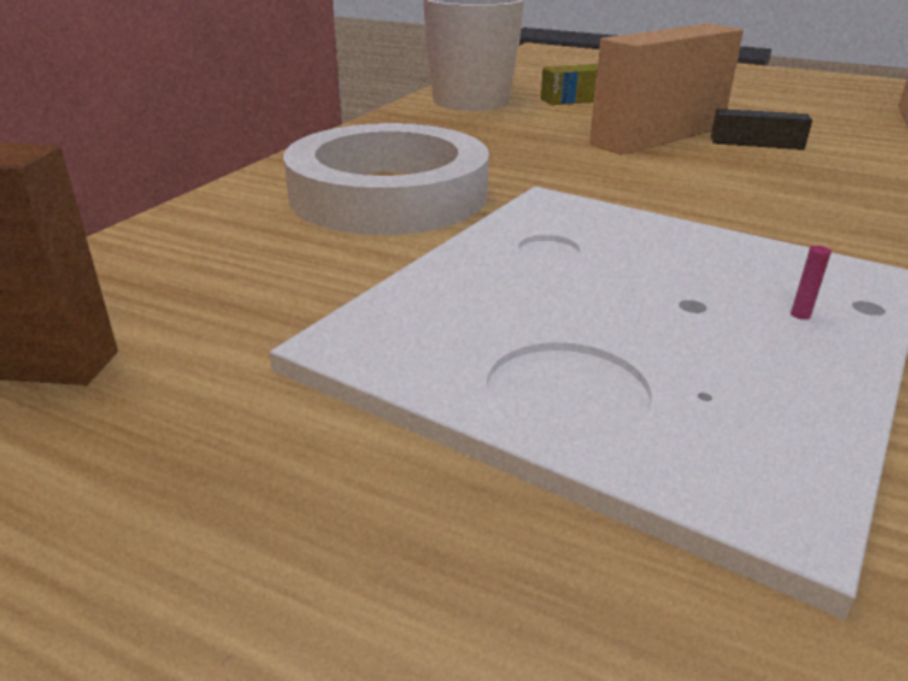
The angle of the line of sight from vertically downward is 58 degrees.
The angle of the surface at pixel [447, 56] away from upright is 6 degrees.
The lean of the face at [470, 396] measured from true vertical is 90 degrees.
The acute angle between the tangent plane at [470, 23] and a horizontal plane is 86 degrees.
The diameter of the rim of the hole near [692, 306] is 1.1 centimetres.
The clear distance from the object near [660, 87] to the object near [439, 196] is 10.3 centimetres.
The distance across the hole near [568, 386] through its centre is 5.3 centimetres.
